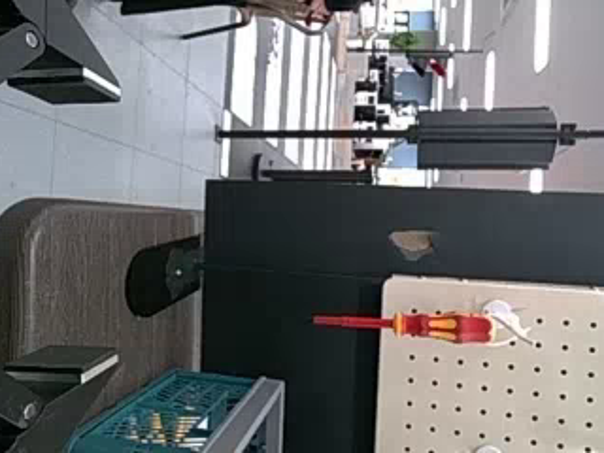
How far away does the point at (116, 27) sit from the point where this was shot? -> 4.3 feet
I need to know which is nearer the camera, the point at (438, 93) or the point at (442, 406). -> The point at (442, 406)
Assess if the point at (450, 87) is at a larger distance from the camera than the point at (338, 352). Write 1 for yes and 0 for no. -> 1
